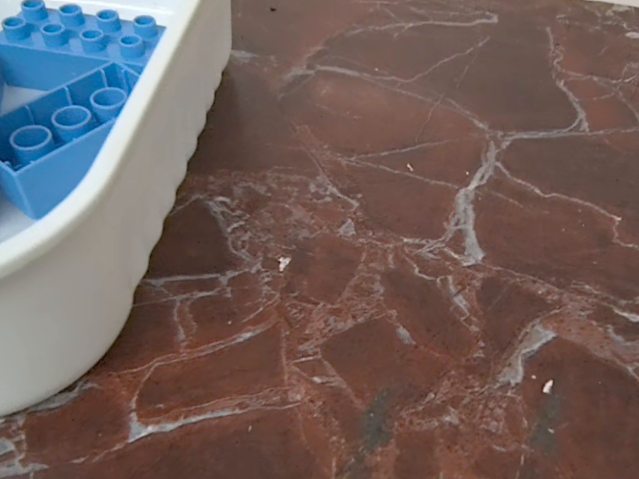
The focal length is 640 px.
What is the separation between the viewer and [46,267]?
16.4cm

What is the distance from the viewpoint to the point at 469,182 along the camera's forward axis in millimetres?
272

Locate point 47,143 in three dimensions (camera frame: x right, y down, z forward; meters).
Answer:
(-0.091, -0.030, 0.245)

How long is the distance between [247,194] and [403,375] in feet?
0.326

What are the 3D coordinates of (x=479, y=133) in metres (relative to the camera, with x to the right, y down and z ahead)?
(0.075, -0.045, 0.296)

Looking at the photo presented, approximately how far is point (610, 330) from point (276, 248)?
125mm

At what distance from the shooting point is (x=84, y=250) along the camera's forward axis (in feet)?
0.571

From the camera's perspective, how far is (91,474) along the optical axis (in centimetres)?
18.6

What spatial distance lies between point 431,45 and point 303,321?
0.189 metres

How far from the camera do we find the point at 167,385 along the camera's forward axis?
0.675 ft

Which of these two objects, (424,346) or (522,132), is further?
(522,132)

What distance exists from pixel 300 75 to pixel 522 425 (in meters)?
0.197

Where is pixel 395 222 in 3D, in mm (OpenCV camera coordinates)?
(31, -5, 255)

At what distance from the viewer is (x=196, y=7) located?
228mm

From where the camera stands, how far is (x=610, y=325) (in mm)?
218

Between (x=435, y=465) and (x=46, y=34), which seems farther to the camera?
(x=46, y=34)

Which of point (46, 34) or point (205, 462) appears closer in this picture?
point (205, 462)

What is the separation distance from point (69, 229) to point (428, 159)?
0.165m

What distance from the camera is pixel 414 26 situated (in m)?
0.362

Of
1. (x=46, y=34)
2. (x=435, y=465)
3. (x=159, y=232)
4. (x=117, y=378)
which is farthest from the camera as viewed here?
(x=46, y=34)

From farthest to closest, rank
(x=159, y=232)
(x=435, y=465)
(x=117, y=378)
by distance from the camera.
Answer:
(x=159, y=232), (x=117, y=378), (x=435, y=465)

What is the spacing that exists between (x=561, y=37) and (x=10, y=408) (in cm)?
31.5

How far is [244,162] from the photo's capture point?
0.918 feet
